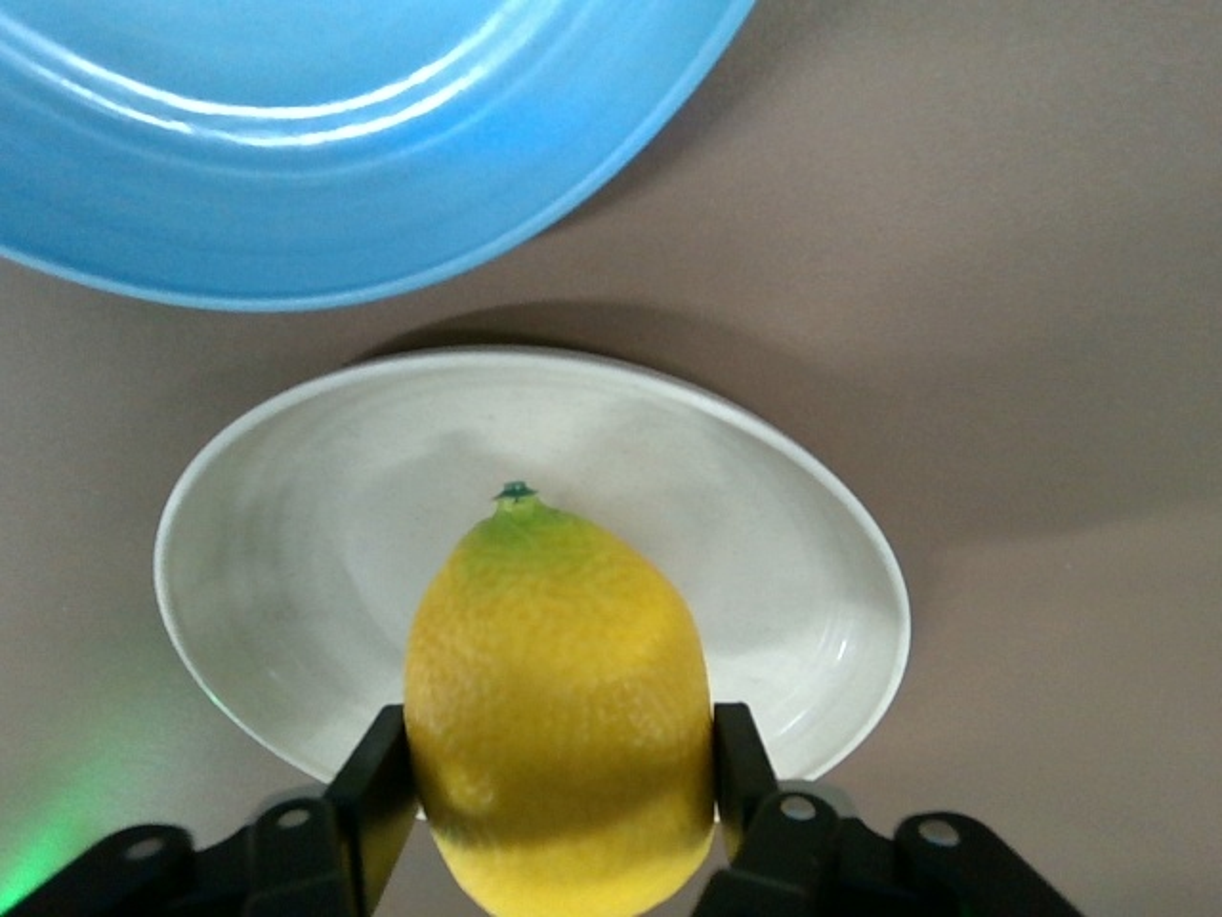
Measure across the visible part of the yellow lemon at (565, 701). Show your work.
Actual size ≈ 5.4 cm
Opposite edges: (403, 705), (709, 699)
Apparent size = √((709 − 403)² + (705 − 699)²) = 306 px
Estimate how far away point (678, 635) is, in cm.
13.4
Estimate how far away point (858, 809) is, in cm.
28.4
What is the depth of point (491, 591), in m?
0.127
